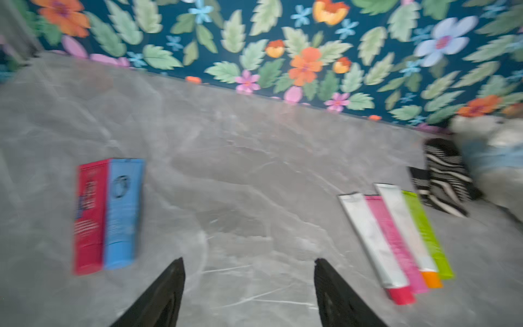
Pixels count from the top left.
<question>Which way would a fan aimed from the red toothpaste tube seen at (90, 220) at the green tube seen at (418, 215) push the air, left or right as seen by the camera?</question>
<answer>right</answer>
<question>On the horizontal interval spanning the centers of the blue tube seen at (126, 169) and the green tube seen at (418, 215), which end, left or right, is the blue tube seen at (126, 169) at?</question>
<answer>left</answer>
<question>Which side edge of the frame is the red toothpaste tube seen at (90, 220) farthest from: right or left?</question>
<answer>right</answer>
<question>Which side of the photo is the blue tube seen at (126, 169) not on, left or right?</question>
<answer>right</answer>
